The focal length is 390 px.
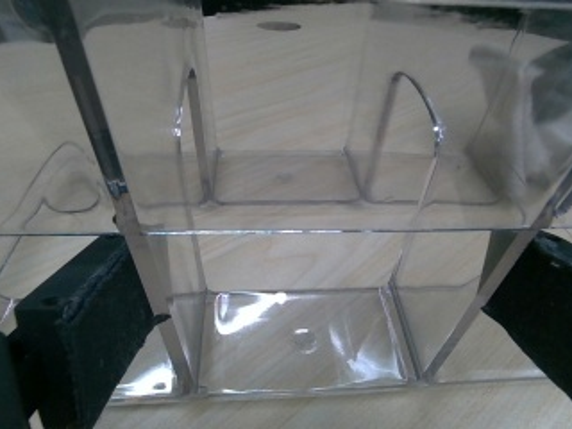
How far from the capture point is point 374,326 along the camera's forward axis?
5.99 inches

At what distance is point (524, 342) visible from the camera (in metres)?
0.083

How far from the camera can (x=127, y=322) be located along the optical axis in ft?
0.250

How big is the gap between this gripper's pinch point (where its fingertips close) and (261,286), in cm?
6.1

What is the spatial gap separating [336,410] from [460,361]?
1.99 inches

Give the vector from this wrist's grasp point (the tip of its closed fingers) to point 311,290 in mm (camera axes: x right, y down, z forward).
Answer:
(0, 26, 51)

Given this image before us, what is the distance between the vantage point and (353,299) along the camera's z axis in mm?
161

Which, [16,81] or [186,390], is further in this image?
[186,390]

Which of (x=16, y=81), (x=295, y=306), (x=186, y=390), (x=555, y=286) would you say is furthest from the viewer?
(x=295, y=306)

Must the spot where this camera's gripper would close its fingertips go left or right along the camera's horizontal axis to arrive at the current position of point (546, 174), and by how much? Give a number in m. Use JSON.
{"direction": "right", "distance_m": 0.033}

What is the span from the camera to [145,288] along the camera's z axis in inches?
3.18

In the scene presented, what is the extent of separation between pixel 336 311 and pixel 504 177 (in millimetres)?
102

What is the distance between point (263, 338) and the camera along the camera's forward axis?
146 mm

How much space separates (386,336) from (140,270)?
0.346ft

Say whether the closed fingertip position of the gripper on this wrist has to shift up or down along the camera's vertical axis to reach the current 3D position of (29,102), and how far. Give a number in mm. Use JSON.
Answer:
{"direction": "up", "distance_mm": 21}

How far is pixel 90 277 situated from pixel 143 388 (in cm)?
8.2

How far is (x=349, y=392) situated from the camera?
132mm

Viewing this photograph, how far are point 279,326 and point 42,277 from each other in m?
0.103

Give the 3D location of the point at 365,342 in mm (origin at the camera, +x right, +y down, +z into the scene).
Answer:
(30, 49, 147)

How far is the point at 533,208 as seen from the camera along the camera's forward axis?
0.228 feet

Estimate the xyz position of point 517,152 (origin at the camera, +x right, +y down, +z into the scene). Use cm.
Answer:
(3.8, -1.0, 6.4)

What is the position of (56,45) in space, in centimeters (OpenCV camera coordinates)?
(-2.7, -2.0, 4.5)

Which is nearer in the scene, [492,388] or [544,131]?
[544,131]

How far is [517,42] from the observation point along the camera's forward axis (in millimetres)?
52

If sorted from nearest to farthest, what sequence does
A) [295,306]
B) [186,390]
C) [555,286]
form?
[555,286] → [186,390] → [295,306]

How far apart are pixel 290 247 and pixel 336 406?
74 mm

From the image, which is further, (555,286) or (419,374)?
(419,374)
